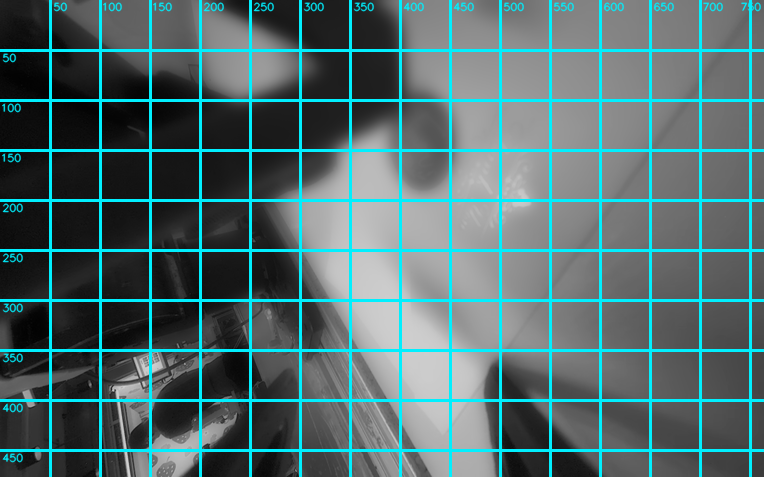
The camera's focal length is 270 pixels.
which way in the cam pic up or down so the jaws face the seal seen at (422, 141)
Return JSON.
{"answer": "up"}
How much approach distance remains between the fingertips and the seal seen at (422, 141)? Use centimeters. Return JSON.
{"answer_cm": 3.4}
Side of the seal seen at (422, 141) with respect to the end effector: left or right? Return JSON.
{"answer": "right"}
